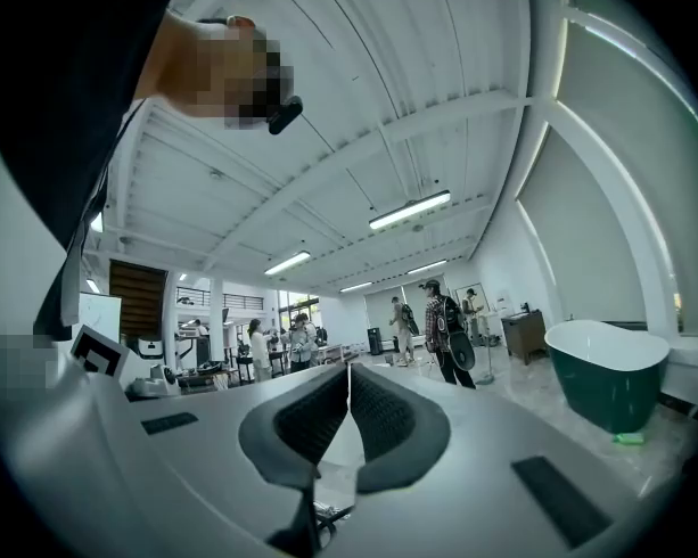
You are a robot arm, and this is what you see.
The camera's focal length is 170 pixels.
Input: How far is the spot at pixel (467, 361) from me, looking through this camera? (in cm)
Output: about 162.1 cm
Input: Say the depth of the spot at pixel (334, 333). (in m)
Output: about 4.853 m
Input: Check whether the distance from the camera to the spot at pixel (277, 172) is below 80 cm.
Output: no
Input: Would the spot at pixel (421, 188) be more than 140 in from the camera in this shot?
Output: no
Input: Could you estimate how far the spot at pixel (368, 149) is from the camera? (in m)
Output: about 1.411 m
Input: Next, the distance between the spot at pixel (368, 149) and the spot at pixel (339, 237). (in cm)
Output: about 194.3 cm
